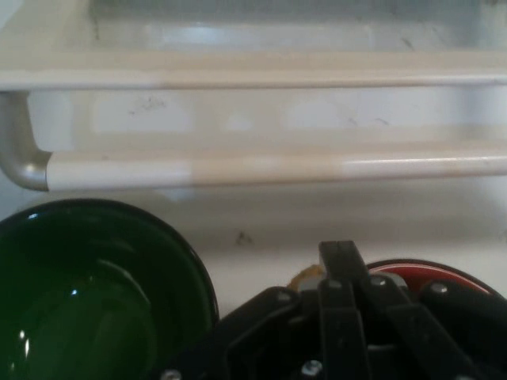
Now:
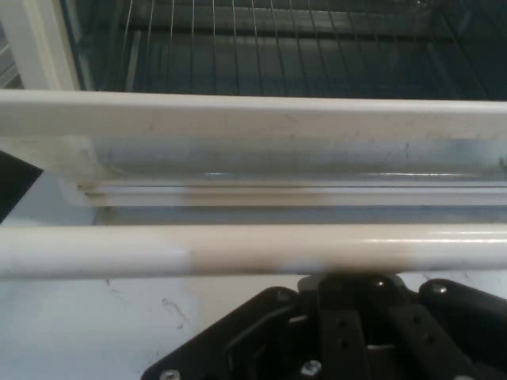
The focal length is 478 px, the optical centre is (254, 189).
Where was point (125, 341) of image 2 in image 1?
[119, 91]
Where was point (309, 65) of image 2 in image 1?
out of view
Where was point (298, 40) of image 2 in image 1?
out of view
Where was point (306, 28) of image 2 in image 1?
out of view
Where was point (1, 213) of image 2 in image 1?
out of view
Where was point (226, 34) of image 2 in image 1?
out of view
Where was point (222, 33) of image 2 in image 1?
out of view
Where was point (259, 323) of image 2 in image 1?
on the gripper
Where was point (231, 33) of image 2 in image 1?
out of view
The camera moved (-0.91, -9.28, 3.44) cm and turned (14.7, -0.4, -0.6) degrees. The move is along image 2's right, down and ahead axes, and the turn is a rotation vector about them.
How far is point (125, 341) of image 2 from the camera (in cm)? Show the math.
Match in image 1: (119, 91)
Lens distortion: small
Without the rotation = (119, 91) rotated by (-14.7, 0.4, 0.6) degrees = (126, 214)
Disparity in y = 214 - 341 = -127 px
Pixels from centre = 214 - 189 = 25 px
Depth = (focal length * move down - pixels from centre * move ahead) / disparity = (478 * (-9.28) - 25 * 3.44) / (-127) = (-4435.84 - 86) / (-127) = -4521.84 / (-127) = 35.6 cm
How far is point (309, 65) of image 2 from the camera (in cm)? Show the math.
Match in image 1: out of view, so can't triangulate
Depth ≈ 58.3 cm
